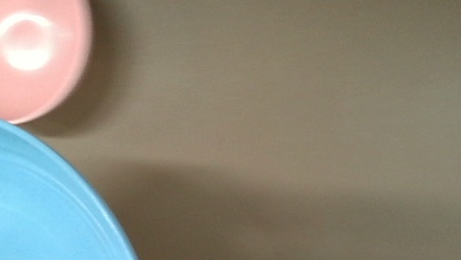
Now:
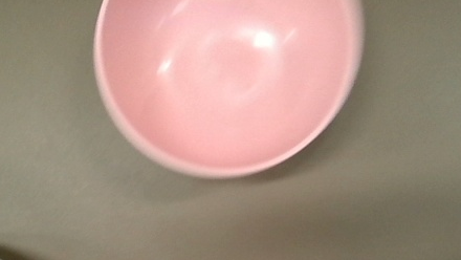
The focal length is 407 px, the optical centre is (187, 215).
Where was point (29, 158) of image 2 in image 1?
out of view
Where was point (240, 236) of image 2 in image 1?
hidden
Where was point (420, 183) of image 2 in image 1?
[147, 168]
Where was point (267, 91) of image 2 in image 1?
[47, 67]
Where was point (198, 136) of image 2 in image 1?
out of view
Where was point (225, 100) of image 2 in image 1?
[17, 63]
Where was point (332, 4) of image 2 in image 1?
[82, 19]
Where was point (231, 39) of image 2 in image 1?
[31, 17]
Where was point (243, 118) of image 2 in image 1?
[25, 82]
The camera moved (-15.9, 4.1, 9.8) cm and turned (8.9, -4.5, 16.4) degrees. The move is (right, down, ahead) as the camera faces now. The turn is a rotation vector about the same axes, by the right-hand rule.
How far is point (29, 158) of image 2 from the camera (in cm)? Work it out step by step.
Match in image 1: out of view, so can't triangulate
Estimated depth ≈ 28.4 cm
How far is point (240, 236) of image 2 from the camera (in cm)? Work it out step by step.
Match in image 1: hidden, so can't triangulate
Estimated depth ≈ 27.3 cm
